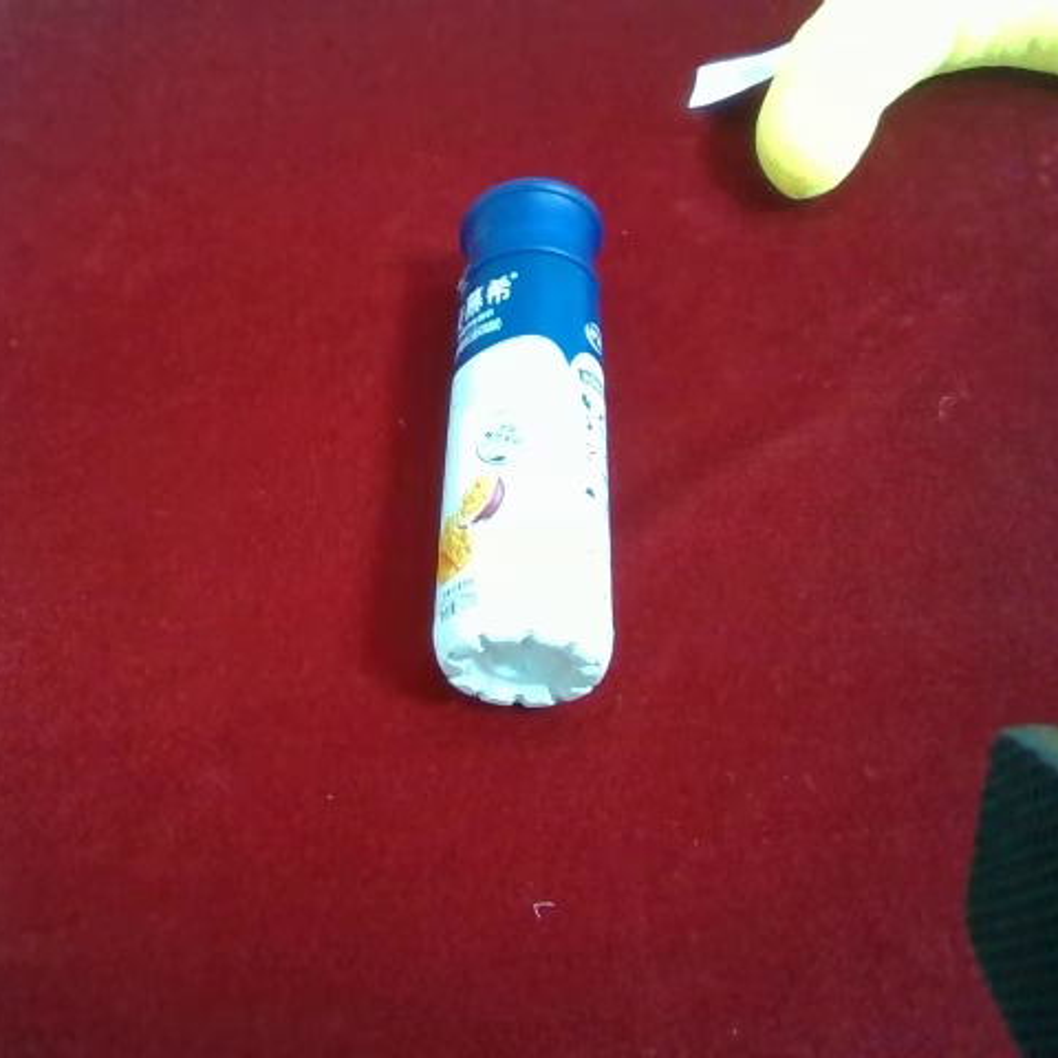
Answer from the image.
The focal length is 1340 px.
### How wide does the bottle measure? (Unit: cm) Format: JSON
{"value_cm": 4.7}

